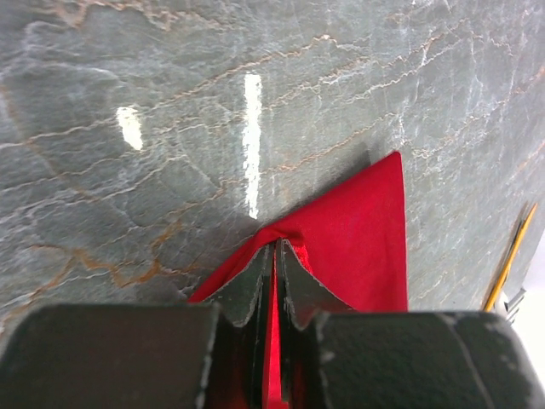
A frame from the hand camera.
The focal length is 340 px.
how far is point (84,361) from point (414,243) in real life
Roughly 25.3 cm.
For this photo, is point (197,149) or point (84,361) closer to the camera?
Point (84,361).
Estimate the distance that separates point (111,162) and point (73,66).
Roughly 2.7 cm.
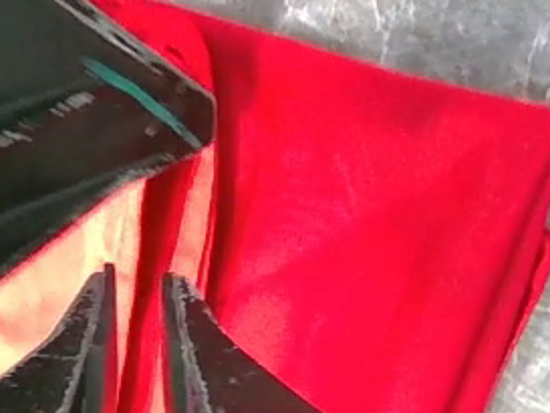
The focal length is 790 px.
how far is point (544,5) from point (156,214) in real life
Roughly 10.4 cm.
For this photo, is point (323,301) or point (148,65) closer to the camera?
Point (148,65).
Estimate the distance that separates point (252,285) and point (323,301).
Roughly 2.1 cm.
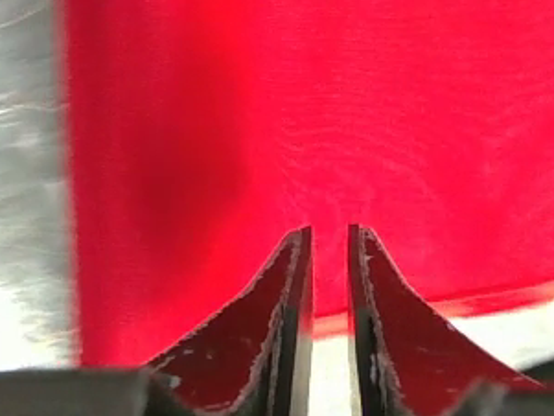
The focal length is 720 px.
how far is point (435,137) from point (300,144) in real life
Roughly 3.5 cm.
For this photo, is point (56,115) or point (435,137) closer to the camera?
Point (56,115).
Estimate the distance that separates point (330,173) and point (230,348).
Roughly 9.2 cm.
